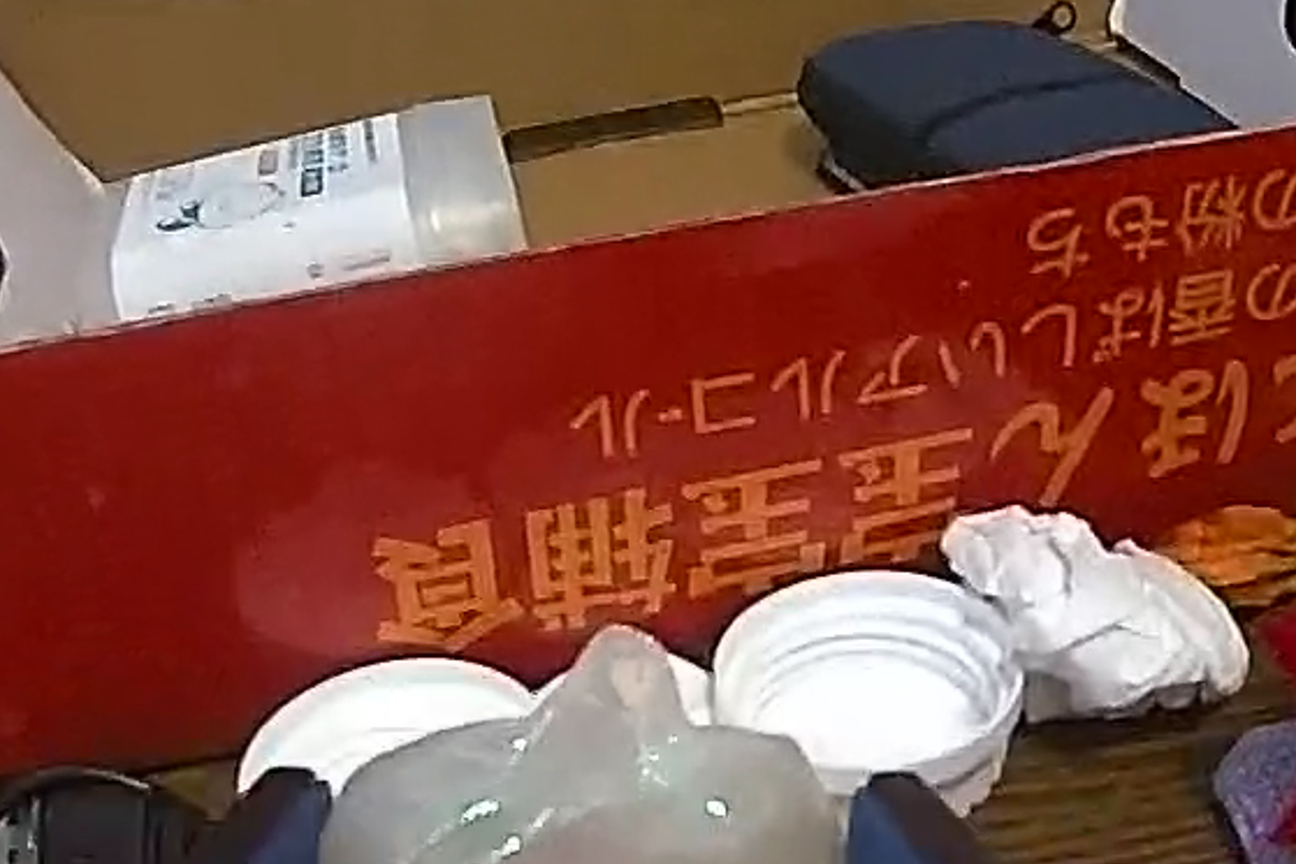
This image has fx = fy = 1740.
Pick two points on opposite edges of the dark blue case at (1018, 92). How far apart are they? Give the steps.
True span ~ 8.4 cm
Opposite edges: (805, 117), (1171, 75)
Apparent span = sqrt((1171 - 805)**2 + (117 - 75)**2) = 368 px
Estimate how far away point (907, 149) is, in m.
0.360
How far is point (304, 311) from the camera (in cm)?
21.1
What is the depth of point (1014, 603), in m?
0.223
